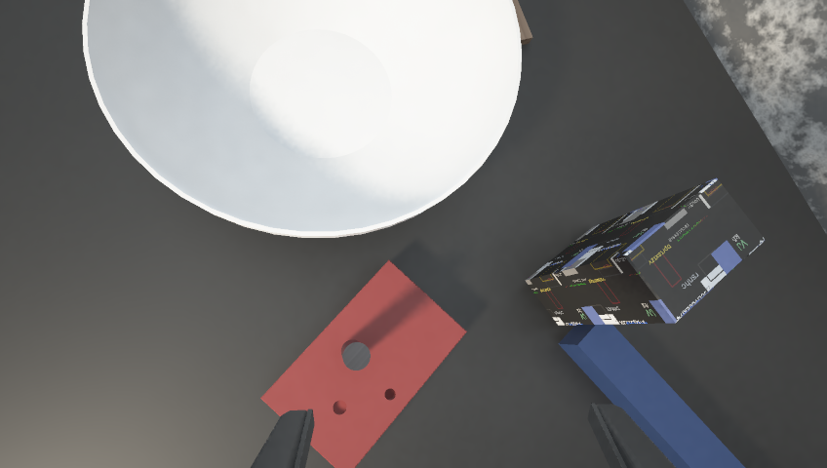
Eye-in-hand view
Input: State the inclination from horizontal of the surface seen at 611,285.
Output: 90°
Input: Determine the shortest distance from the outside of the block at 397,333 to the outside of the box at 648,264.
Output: 0.057 m
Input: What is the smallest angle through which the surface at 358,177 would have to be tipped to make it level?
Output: 33°
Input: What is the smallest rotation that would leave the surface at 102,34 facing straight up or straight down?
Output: 74°
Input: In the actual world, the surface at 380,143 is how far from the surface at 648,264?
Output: 0.173 m
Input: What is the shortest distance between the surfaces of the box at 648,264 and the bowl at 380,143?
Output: 0.071 m
